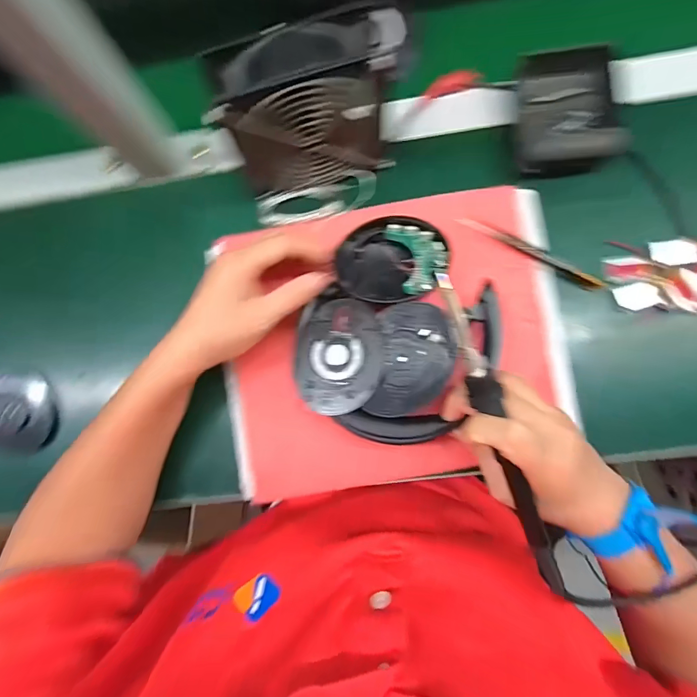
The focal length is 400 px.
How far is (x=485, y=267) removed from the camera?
319 mm

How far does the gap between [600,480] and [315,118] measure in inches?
12.12

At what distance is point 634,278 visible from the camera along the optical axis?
33.3 cm

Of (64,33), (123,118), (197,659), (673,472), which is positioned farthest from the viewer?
(673,472)

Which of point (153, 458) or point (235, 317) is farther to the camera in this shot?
point (153, 458)

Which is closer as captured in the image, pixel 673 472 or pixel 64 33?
pixel 64 33

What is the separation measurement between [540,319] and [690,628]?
0.23m

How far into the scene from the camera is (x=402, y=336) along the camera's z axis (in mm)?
290

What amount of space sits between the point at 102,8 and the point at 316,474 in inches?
26.87

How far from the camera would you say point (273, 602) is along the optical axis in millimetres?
234

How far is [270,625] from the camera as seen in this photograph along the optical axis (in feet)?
0.72

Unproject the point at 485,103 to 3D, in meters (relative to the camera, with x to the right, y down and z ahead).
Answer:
(0.119, -0.214, 0.355)

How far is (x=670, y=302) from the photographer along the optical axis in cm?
32.2

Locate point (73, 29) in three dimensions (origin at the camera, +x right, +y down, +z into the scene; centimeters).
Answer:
(-16.9, -19.5, 24.2)

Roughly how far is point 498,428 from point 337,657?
0.15 metres

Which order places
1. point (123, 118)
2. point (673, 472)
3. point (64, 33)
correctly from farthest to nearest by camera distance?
point (673, 472)
point (123, 118)
point (64, 33)

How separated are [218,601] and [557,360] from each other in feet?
0.99

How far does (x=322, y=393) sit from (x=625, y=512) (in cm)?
21.6

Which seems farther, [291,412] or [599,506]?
[291,412]

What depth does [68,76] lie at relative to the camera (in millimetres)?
256

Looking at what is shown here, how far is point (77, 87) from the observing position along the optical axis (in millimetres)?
265

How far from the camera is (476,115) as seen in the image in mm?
359

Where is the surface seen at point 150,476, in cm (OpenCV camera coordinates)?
(-15.9, 10.3, 31.3)
